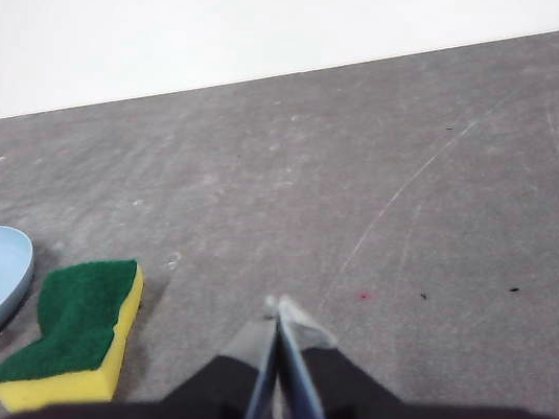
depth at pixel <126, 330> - 29.5 centimetres
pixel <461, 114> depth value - 50.9 centimetres
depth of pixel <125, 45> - 76.5 centimetres
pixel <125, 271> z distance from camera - 32.4 centimetres
